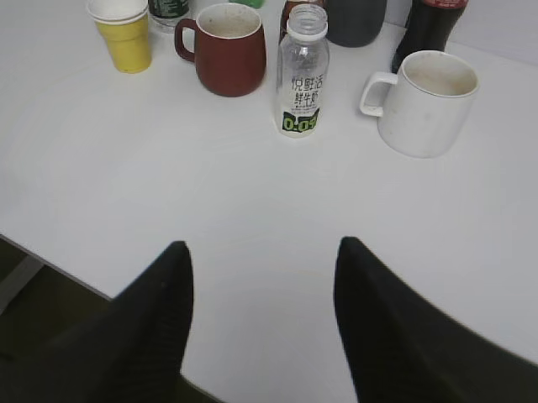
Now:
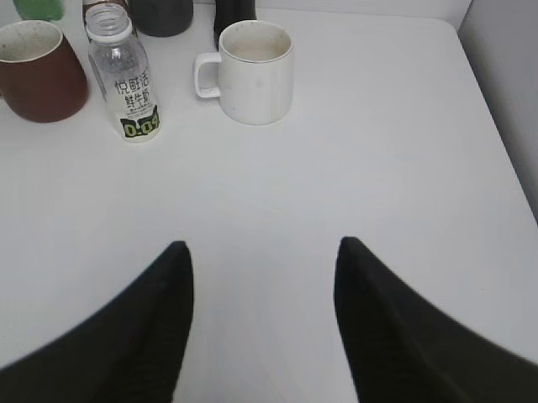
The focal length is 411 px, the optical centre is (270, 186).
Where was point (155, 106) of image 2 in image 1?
[317, 108]
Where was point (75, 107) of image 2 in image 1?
[248, 89]
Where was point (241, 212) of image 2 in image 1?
[365, 236]
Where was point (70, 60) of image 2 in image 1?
[259, 46]
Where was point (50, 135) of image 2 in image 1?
[220, 107]
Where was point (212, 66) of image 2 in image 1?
[384, 86]
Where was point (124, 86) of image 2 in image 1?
[300, 83]
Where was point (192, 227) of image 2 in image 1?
[314, 232]
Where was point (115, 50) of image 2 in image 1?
[304, 49]
